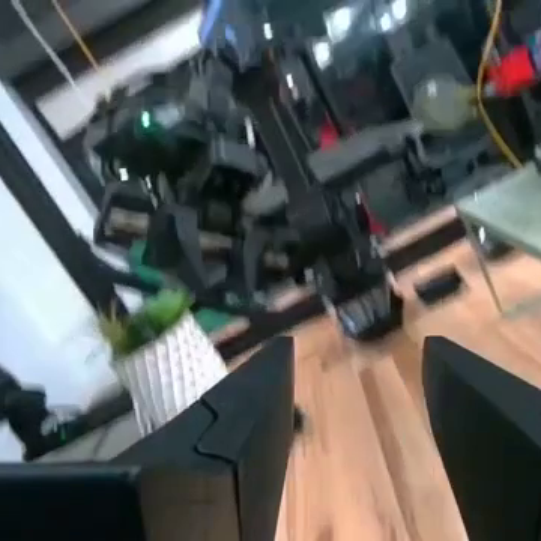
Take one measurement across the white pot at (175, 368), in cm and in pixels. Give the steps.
True size: about 13.2 cm
Edges: (131, 398), (212, 344)
Apparent size = sqrt((212 - 131)^2 + (398 - 344)^2) = 97 px
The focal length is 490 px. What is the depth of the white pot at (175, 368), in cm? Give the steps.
Distance = focal length * true size / apparent size = 490 * 13.2 / 97 = 66.7 cm
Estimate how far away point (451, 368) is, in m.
0.087
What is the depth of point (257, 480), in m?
0.070
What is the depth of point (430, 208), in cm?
391.7
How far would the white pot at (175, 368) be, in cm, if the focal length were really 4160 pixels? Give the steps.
Distance = focal length * true size / apparent size = 4160 * 13.2 / 97 = 566.1 cm
